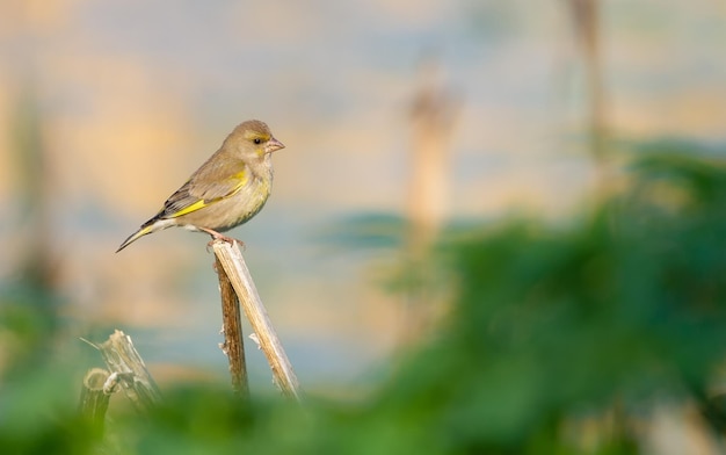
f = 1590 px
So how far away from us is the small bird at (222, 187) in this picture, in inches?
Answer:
47.8 in
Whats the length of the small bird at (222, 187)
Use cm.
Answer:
15.0 cm
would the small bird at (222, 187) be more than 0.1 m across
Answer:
No
